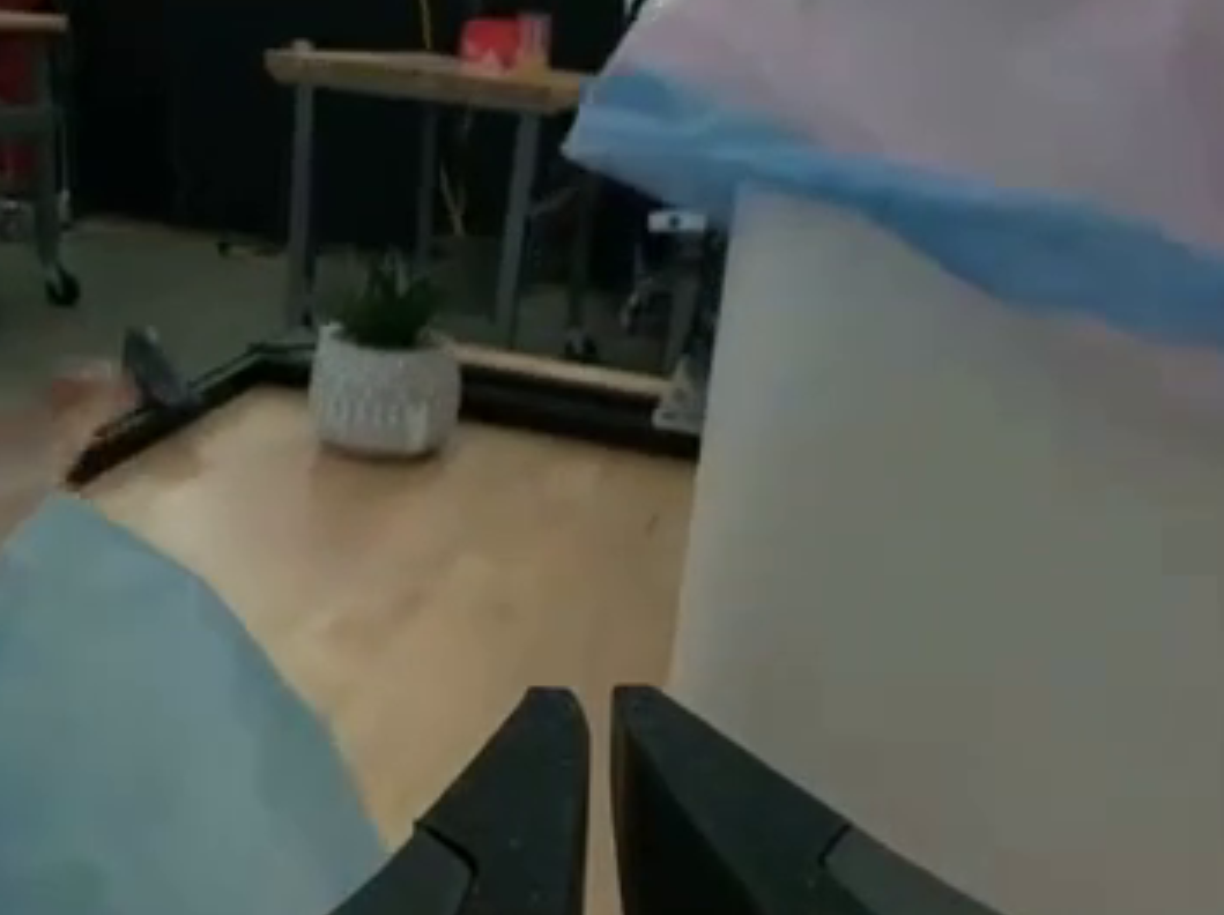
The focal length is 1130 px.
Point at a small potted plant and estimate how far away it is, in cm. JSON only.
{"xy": [383, 365], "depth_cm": 67.7}
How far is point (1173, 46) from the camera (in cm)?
21.7
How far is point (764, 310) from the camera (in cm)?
26.8
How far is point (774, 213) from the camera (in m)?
0.255
